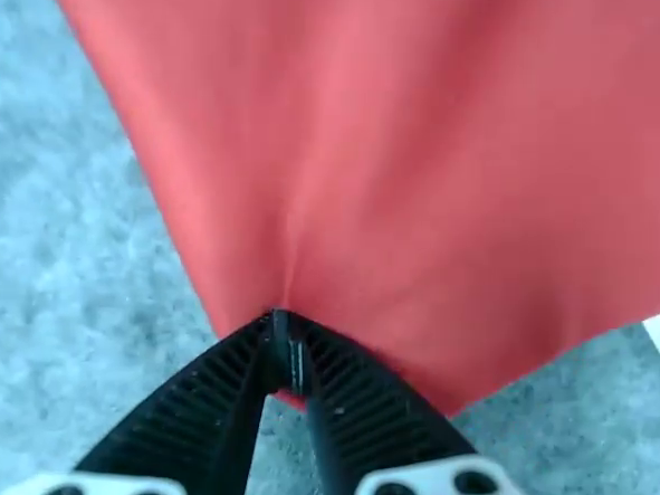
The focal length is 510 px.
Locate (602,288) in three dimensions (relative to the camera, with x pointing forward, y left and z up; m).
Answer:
(0.133, -0.069, -0.011)

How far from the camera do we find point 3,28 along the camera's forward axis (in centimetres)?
11.4

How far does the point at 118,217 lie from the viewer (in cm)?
12.3

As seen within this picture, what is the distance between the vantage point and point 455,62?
12.6 centimetres

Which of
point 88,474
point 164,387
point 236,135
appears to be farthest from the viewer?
point 236,135

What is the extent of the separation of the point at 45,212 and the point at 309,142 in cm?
6.6

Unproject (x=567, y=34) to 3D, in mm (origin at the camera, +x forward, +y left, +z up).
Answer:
(127, -58, 52)

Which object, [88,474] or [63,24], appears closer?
[88,474]

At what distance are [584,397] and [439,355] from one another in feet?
0.162

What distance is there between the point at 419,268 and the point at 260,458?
6.6 cm

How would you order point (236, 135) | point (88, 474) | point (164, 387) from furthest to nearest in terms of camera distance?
1. point (236, 135)
2. point (164, 387)
3. point (88, 474)

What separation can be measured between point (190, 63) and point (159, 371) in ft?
0.252

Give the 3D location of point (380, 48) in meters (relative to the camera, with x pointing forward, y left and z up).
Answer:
(0.123, -0.012, 0.048)

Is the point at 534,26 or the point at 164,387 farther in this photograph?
the point at 534,26

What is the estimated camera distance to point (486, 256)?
0.428 feet

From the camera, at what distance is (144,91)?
119mm

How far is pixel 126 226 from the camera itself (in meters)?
0.123

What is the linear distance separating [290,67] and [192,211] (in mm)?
43

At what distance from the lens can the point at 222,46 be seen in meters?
0.120

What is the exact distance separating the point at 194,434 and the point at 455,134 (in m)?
0.091

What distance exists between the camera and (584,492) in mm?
150

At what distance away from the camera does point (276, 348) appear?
0.116m

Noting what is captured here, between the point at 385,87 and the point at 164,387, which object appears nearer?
the point at 164,387
